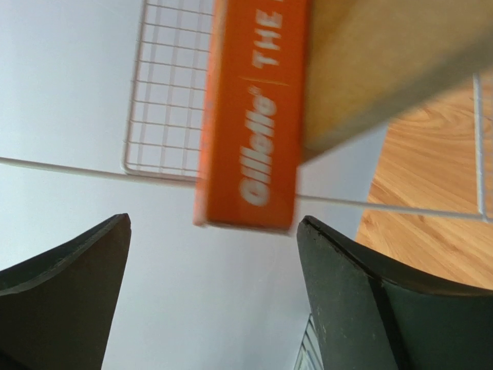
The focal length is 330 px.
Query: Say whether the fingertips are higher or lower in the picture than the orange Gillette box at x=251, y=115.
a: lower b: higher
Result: a: lower
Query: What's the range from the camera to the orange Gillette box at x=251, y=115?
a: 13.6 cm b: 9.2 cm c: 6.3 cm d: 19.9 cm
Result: b: 9.2 cm
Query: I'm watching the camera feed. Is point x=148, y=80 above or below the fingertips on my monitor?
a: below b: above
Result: b: above
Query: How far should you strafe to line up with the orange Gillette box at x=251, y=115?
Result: 1.1 cm to the right
